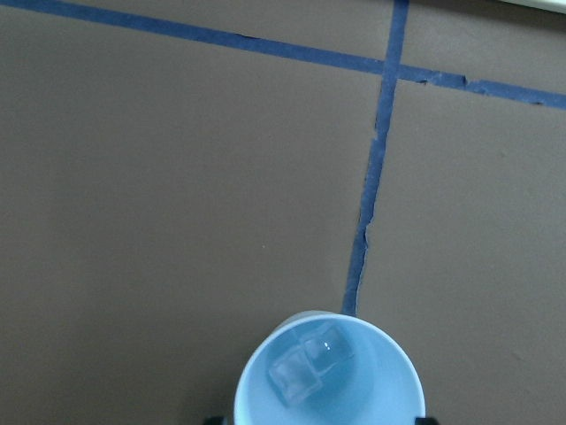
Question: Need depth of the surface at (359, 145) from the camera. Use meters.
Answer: Roughly 0.258 meters

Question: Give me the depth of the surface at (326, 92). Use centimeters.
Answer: Roughly 26.1 centimeters

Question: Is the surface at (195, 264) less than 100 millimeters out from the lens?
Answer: No

